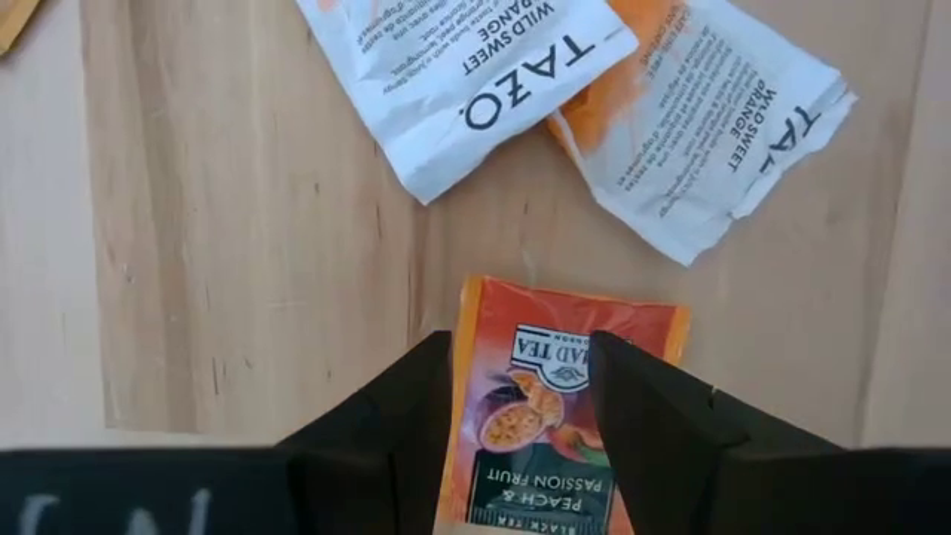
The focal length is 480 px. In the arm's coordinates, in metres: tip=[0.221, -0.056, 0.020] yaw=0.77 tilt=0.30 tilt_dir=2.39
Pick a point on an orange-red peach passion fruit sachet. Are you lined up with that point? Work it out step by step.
Orange-red peach passion fruit sachet: at (554, 424)
Going straight down, the gripper lands at: (516, 334)
Gap right in the picture ≈ 0.012 m
Gap up in the picture ≈ -0.027 m
Picture right, in the arm's axes = (cos(yaw), sin(yaw)) = (cos(0.77), sin(0.77)) = (0.718, 0.696)
Picture up, in the arm's axes = (-sin(yaw), cos(yaw)) = (-0.696, 0.718)
Move = gap right * picture right + gap up * picture up = 0.012 * (0.718, 0.696) + (-0.027) * (-0.696, 0.718) = (0.027, -0.011) m
Goal = tip + move = (0.221, -0.056) + (0.027, -0.011) = (0.248, -0.067) m
Length of the move = sqrt(0.027^2 + (-0.011)^2) = 0.029 m
Lined up (within 0.02 m)? 0.029 >= 0.02, so no
